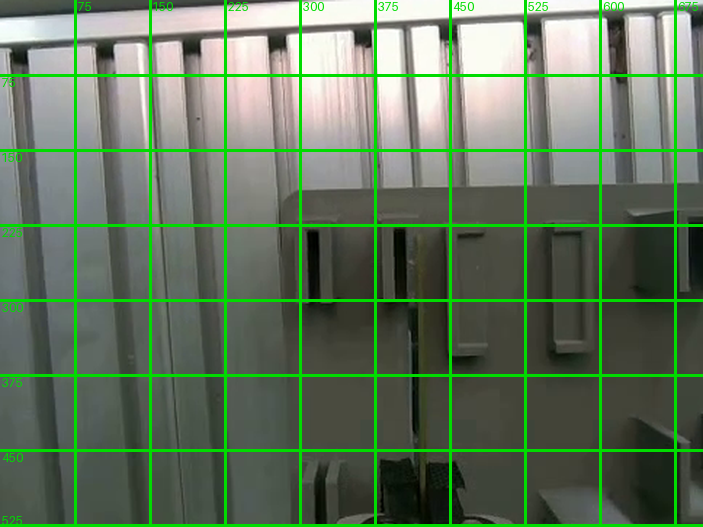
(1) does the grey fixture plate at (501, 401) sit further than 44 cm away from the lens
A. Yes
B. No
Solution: B. No
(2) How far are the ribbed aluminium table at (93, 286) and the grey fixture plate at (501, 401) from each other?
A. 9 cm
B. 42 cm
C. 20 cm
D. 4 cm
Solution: C. 20 cm
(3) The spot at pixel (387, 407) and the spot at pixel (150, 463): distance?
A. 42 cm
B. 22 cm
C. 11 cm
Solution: C. 11 cm
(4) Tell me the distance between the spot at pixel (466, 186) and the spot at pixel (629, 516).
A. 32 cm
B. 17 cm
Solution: B. 17 cm
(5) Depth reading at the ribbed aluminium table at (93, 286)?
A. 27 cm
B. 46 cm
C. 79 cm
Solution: A. 27 cm
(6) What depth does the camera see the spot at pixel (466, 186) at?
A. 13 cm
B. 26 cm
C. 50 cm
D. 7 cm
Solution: B. 26 cm
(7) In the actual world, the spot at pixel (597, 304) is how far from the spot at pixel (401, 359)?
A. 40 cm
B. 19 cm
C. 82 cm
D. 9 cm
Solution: D. 9 cm
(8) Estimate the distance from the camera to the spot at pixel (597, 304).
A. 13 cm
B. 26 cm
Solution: B. 26 cm
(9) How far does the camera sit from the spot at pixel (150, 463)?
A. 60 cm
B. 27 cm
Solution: B. 27 cm
